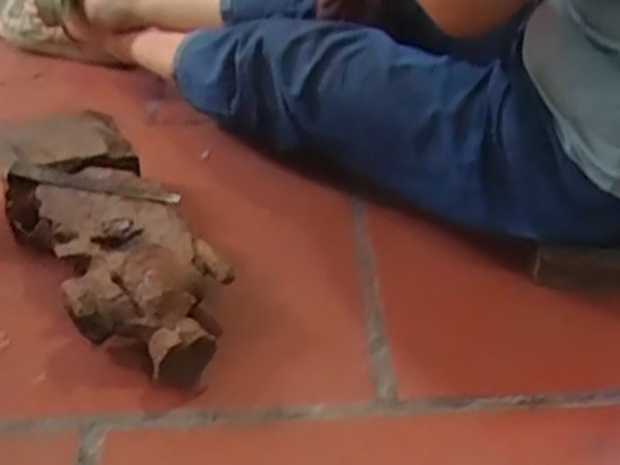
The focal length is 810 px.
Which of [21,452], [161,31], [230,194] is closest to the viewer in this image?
[21,452]

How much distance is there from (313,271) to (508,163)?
23.3cm

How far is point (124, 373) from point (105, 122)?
1.003 feet

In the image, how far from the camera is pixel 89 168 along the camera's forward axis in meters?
0.84

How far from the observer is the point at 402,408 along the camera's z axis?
73.0 cm

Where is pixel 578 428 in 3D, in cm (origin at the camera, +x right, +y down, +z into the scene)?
(24.8, 18.2, 73.1)

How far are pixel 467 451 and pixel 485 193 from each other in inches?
9.80

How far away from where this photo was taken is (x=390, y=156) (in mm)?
824

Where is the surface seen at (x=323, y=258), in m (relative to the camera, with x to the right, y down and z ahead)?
(0.014, 0.028, 0.870)

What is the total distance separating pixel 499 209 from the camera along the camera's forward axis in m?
0.80

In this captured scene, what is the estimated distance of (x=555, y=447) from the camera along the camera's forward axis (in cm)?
73.0

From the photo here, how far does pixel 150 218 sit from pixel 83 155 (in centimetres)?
13.7

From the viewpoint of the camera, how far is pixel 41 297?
32.49 inches

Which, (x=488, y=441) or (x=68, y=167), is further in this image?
(x=68, y=167)

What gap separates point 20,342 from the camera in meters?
0.78

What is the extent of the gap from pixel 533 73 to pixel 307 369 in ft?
1.12

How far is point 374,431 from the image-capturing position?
2.382 ft

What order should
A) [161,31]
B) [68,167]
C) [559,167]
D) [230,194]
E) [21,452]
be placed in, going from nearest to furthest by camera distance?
[21,452] → [559,167] → [68,167] → [230,194] → [161,31]

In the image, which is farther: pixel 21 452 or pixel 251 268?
pixel 251 268

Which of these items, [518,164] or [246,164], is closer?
[518,164]

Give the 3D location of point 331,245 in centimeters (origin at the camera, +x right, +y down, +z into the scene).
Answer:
(2.3, 1.4, 88.3)

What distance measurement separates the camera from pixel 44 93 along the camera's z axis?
1146mm

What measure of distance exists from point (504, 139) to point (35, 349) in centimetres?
47.9
